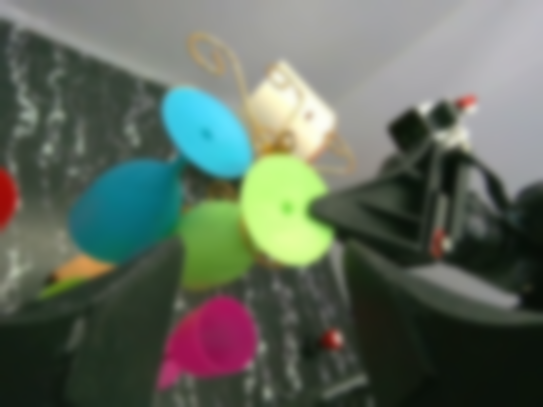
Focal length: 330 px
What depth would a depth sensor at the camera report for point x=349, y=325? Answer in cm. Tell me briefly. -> 82.7 cm from the camera.
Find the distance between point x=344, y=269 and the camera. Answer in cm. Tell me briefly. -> Close to 14.6 cm.
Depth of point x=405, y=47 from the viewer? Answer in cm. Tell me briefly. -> Depth: 88.5 cm.
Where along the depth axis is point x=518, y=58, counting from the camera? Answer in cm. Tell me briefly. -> 69.2 cm or so.
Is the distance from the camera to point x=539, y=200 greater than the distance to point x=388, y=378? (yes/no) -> Yes
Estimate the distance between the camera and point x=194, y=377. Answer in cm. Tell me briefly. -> Depth: 49.1 cm.
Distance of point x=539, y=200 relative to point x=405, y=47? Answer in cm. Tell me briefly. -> approx 79.1 cm
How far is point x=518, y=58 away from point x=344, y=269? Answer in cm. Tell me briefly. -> About 81.3 cm apart.
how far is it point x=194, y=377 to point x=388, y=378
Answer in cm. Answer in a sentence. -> It comes to 46.8 cm.
